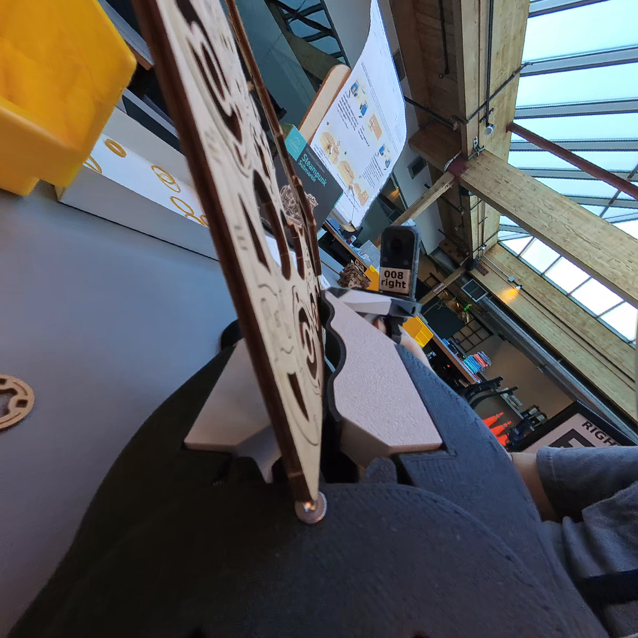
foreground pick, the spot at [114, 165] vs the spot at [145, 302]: The spot at [145, 302]
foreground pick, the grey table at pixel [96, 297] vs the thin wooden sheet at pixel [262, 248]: The thin wooden sheet
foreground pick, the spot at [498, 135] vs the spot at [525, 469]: The spot at [525, 469]
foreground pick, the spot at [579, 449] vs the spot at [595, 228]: The spot at [579, 449]
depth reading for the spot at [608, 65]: 3.369m
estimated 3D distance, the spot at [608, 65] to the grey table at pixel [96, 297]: 5.888m
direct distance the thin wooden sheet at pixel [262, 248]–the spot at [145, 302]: 0.163m
